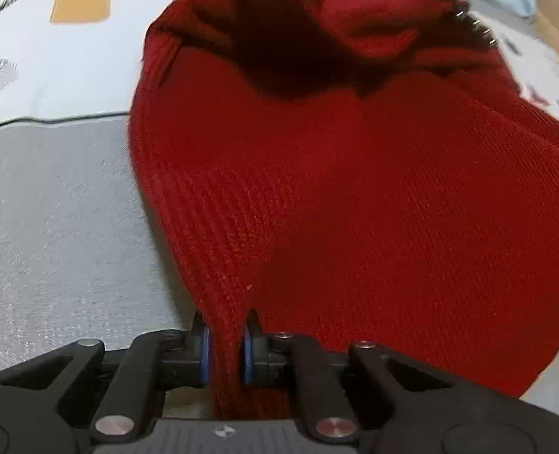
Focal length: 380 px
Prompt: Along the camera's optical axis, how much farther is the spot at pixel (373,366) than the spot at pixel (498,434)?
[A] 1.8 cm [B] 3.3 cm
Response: [B]

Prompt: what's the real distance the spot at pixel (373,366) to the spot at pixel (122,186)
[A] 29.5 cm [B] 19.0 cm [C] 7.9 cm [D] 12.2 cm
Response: [B]

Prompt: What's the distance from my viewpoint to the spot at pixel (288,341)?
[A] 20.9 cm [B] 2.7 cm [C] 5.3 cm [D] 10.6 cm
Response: [D]

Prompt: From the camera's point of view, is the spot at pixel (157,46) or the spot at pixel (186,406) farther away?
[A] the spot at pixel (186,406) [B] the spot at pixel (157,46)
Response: [B]

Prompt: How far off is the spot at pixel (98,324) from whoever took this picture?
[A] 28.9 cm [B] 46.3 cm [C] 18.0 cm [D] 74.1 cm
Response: [C]

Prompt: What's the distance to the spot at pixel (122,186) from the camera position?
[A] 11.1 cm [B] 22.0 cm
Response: [B]

